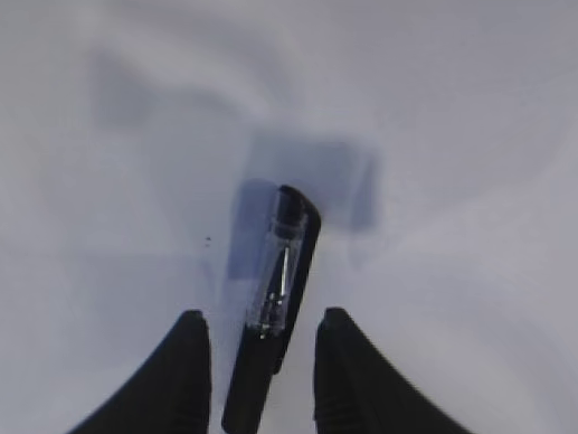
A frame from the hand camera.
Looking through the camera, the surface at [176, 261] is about 0.138 meters away.
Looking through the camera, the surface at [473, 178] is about 0.143 meters away.
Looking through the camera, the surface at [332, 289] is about 0.147 meters away.
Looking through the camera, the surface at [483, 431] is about 0.169 meters away.
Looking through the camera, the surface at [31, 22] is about 0.117 meters away.
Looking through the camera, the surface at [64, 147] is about 0.125 meters away.
